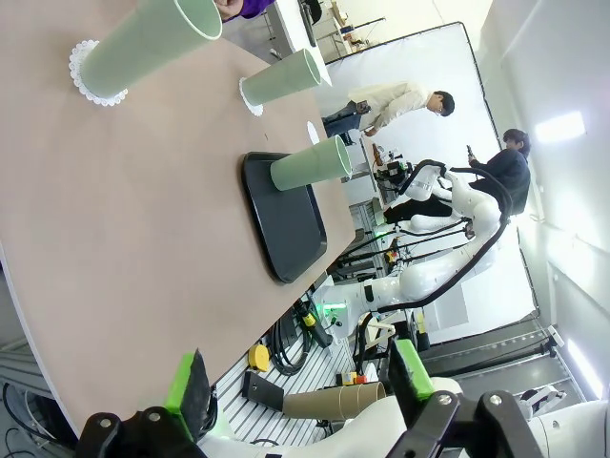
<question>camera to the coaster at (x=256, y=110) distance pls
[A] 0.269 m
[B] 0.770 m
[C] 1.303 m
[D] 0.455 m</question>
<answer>B</answer>
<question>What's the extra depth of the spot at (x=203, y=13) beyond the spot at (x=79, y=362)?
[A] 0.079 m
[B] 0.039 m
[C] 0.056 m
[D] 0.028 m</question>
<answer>C</answer>
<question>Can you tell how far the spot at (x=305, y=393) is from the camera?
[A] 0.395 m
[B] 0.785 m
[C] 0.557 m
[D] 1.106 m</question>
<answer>B</answer>
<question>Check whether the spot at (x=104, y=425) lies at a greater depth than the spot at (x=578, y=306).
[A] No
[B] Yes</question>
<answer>A</answer>
